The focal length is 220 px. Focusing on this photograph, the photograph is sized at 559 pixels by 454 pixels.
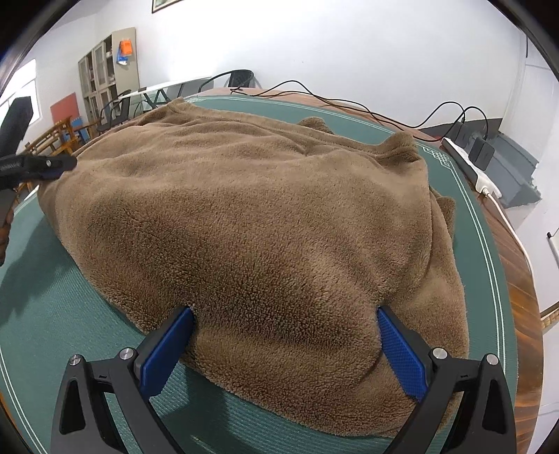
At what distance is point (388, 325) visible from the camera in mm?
88

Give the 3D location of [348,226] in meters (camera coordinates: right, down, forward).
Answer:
(0.037, -0.011, 0.118)

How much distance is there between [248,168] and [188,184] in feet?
0.144

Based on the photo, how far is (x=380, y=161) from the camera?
200mm

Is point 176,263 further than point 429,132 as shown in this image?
No

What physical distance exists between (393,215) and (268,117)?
1.134 feet

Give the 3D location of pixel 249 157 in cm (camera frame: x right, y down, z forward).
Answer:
(-2.6, -7.0, 15.8)

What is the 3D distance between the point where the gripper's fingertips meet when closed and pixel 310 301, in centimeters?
4.0

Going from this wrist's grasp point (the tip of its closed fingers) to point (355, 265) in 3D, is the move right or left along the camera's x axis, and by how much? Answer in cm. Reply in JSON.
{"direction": "right", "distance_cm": 3.6}

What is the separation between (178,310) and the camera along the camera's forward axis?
0.305 feet

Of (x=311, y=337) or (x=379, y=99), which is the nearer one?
(x=311, y=337)

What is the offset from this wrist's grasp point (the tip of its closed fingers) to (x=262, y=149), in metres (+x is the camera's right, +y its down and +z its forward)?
(-0.018, -0.118, 0.040)

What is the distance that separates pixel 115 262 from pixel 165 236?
0.044m

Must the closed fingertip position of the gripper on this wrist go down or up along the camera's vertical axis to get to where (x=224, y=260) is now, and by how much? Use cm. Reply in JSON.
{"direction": "up", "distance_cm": 3.0}

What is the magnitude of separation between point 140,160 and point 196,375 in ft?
0.573

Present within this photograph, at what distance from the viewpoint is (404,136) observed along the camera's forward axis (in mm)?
193

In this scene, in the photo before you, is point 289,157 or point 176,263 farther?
point 289,157

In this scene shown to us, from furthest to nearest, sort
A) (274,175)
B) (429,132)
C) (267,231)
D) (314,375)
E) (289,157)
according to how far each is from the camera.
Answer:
(429,132), (289,157), (274,175), (267,231), (314,375)

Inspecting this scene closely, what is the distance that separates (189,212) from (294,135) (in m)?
0.163

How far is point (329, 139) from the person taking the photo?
226mm

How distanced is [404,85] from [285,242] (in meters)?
1.958

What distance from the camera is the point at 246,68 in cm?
155.0

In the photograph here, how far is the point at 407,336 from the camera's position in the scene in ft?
0.248

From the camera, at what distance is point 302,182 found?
0.131m

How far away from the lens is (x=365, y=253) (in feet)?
0.368

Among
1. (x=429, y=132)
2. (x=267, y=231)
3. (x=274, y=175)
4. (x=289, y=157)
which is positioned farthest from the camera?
(x=429, y=132)

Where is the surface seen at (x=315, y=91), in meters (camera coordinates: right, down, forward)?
(0.286, -1.368, 1.535)
